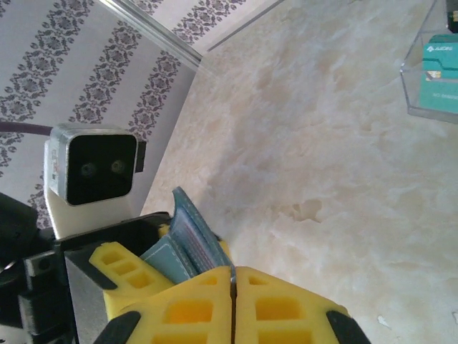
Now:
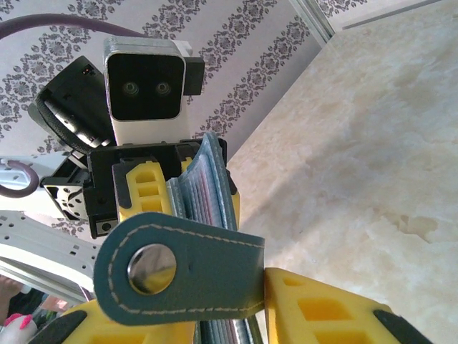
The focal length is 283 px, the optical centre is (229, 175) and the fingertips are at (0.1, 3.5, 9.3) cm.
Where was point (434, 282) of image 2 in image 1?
[333, 258]
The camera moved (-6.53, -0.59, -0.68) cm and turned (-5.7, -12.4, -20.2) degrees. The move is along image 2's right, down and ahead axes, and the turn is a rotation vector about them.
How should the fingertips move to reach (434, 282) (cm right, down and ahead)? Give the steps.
In image 1: (333, 258)
Lens distortion: small
With the camera's turn undone = (333, 258) rotated by (5.7, 12.4, 20.2) degrees = (369, 279)
Shift in x = 369 - 434 = -65 px
Pixels from centre = 369 - 229 = 140 px
Depth = (focal length × move right - pixels from centre × move ahead) / shift = (283 × (-6.53) - 140 × (-0.68)) / (-65) = (-1847.99 - (-95.2)) / (-65) = -1752.79 / (-65) = 27.0 cm
Right of the camera ≈ 19.9 cm
Down from the camera ≈ 10.3 cm
From the fingertips = (right, down, depth) - fingertips = (19.9, 10.3, 27.0) - (0.1, 3.5, 9.3) = (19.8, 6.8, 17.7) cm
Between the fingers? no
